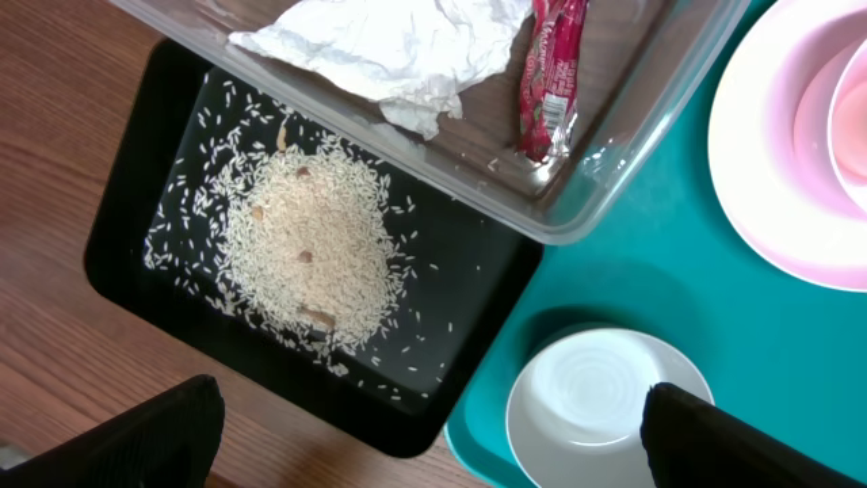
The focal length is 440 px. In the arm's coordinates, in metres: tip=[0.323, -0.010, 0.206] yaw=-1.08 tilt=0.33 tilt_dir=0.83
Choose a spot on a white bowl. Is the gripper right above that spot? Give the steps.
White bowl: pixel (585, 381)
Spot straight below the gripper: (471, 245)
Error right in the picture ≈ 0.081 m
Error up in the picture ≈ -0.092 m
Picture right, in the arm's axes = (cos(yaw), sin(yaw)) = (cos(-1.08), sin(-1.08)) = (0.471, -0.882)
Picture up, in the arm's axes = (-sin(yaw), cos(yaw)) = (0.882, 0.471)
Move = error right · picture right + error up · picture up = 0.081 · (0.471, -0.882) + (-0.092) · (0.882, 0.471) = (-0.043, -0.115) m
Goal = tip + move = (0.323, -0.010) + (-0.043, -0.115) = (0.280, -0.125) m
Length of the move = √((-0.043)² + (-0.115)²) = 0.123 m
Lined up (within 0.02 m)? 0.123 ≥ 0.02, so no
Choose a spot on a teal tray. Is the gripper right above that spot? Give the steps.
Teal tray: pixel (664, 275)
Spot straight below the gripper: (471, 245)
Error right in the picture ≈ 0.128 m
Error up in the picture ≈ -0.016 m
Picture right, in the arm's axes = (cos(yaw), sin(yaw)) = (cos(-1.08), sin(-1.08)) = (0.471, -0.882)
Picture up, in the arm's axes = (-sin(yaw), cos(yaw)) = (0.882, 0.471)
Move = error right · picture right + error up · picture up = 0.128 · (0.471, -0.882) + (-0.016) · (0.882, 0.471) = (0.046, -0.120) m
Goal = tip + move = (0.323, -0.010) + (0.046, -0.120) = (0.369, -0.130) m
Length of the move = √(0.046² + (-0.120)²) = 0.129 m
Lined up (within 0.02 m)? 0.129 ≥ 0.02, so no
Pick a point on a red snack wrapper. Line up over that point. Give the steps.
Red snack wrapper: pixel (549, 82)
Spot straight below the gripper: (471, 245)
Error right in the picture ≈ 0.042 m
Error up in the picture ≈ 0.099 m
Picture right, in the arm's axes = (cos(yaw), sin(yaw)) = (cos(-1.08), sin(-1.08)) = (0.471, -0.882)
Picture up, in the arm's axes = (-sin(yaw), cos(yaw)) = (0.882, 0.471)
Move = error right · picture right + error up · picture up = 0.042 · (0.471, -0.882) + 0.099 · (0.882, 0.471) = (0.107, 0.010) m
Goal = tip + move = (0.323, -0.010) + (0.107, 0.010) = (0.430, 0.000) m
Length of the move = √(0.107² + 0.010²) = 0.107 m
Lined up to begin with (within 0.02 m)? 0.107 ≥ 0.02, so no
